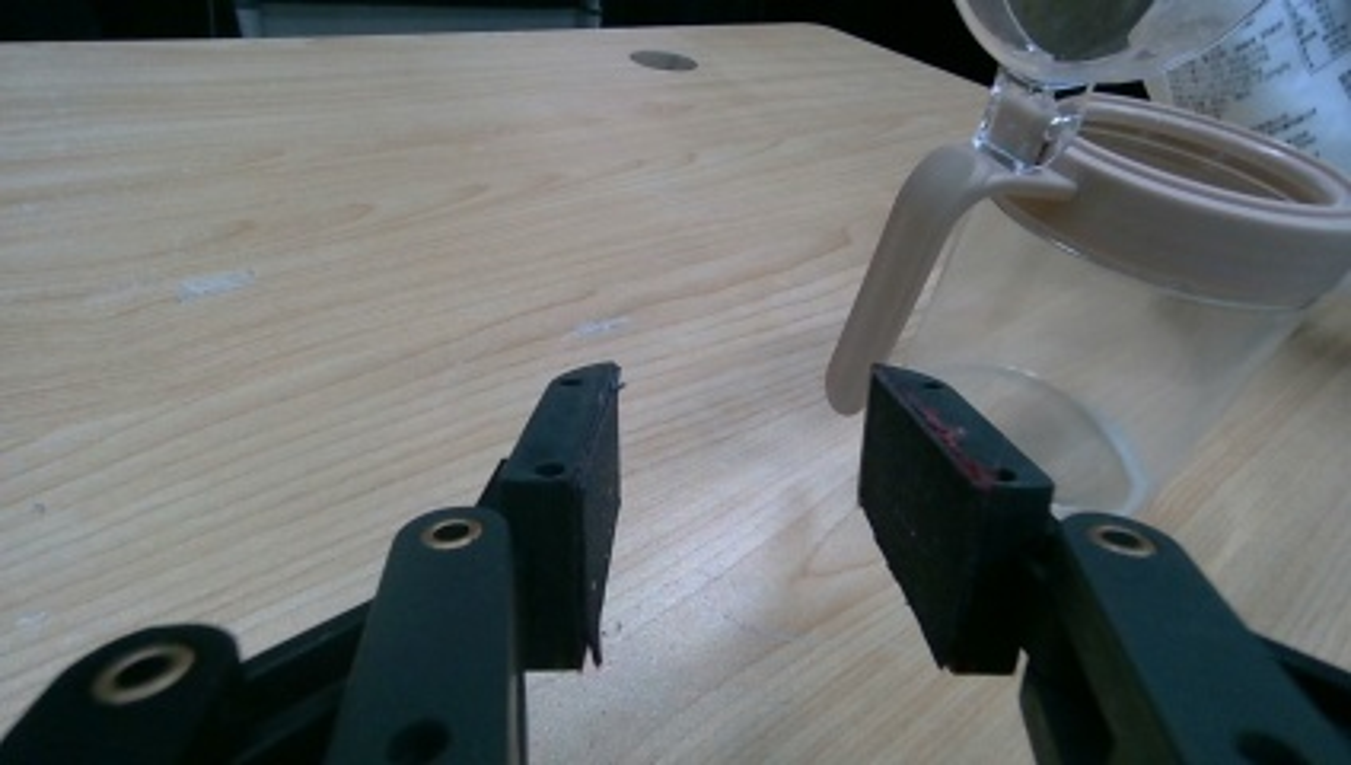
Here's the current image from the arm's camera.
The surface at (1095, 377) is 4.8 cm above the tabletop.
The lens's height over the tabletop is 13.7 cm.
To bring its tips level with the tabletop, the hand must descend 6.1 cm.
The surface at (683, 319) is 0.0 cm above the tabletop.
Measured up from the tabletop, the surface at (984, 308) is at 5.0 cm.
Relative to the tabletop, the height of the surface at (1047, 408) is 3.5 cm.
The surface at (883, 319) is 5.1 cm above the tabletop.
